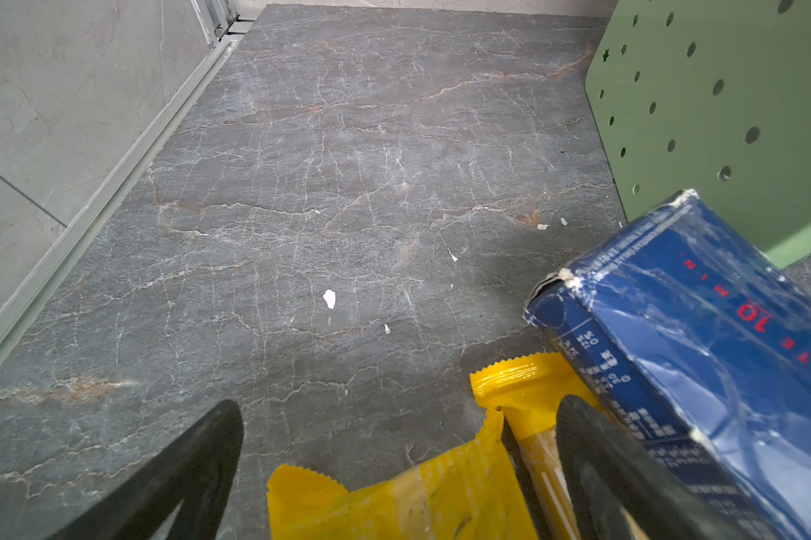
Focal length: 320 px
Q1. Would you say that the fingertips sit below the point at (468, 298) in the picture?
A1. Yep

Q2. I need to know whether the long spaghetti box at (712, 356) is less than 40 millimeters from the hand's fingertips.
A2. Nope

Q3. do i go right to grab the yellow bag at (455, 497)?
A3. Yep

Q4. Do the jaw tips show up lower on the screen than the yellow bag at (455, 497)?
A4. Nope

